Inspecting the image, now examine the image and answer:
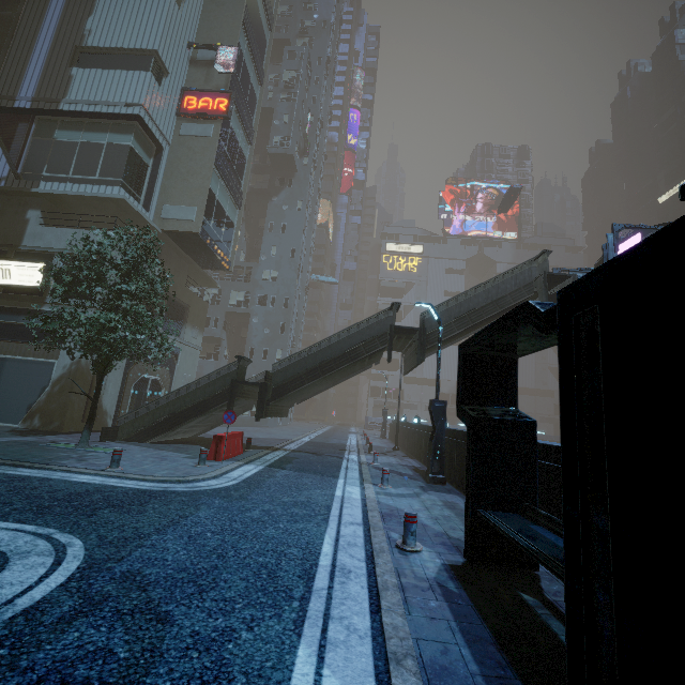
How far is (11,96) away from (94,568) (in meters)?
27.8

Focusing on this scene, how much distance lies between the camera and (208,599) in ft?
12.7

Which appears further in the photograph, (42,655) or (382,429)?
(382,429)

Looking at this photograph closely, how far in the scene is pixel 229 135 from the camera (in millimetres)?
24844

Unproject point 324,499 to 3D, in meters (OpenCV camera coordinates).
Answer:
(-0.45, 4.02, 8.78)

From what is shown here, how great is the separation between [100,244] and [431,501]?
1418 centimetres

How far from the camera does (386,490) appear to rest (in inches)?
415

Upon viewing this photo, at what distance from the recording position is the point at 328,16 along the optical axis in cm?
4609

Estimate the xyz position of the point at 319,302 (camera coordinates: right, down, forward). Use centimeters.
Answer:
(-456, -796, 6794)

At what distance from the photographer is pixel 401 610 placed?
4.01m

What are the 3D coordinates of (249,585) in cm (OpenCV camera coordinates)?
(-115, 302, 425)

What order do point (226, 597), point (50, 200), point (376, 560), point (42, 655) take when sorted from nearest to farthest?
point (42, 655) → point (226, 597) → point (376, 560) → point (50, 200)

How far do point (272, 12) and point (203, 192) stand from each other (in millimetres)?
22530

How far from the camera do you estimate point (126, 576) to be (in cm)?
419

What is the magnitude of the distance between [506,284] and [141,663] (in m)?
17.0

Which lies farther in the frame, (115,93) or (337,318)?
(337,318)

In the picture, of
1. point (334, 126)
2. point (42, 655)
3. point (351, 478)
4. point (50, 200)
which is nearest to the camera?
point (42, 655)

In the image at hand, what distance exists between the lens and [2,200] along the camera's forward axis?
18.5 meters

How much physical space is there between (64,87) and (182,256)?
35.3 feet

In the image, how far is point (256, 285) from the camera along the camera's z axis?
1521 inches

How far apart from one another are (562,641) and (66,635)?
4993 millimetres

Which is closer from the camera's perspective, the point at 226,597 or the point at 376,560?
the point at 226,597

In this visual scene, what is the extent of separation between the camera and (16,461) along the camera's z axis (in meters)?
9.36
